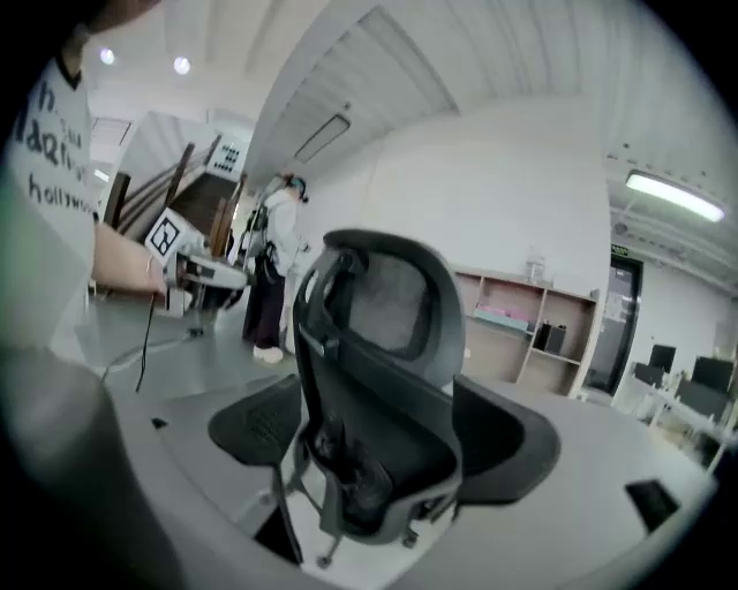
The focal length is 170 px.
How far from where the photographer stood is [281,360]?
142.2cm
